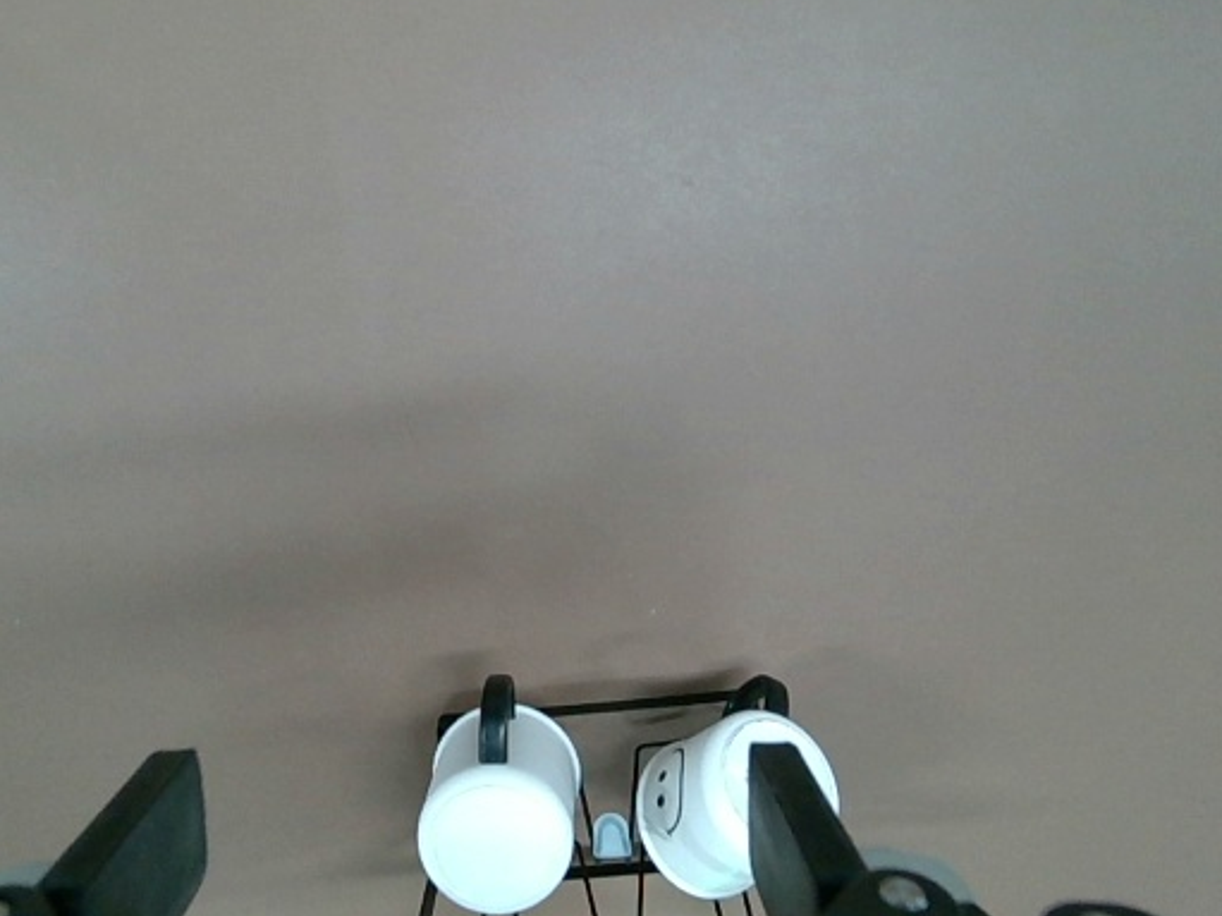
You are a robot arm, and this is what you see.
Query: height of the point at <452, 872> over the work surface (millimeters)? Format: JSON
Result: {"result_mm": 158}
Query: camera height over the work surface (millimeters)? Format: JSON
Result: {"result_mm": 612}
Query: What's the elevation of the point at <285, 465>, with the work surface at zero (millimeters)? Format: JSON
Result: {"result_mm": 0}
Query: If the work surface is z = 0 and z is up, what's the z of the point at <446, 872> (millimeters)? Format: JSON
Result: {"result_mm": 158}
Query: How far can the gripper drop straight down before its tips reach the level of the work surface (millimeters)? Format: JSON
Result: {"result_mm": 462}
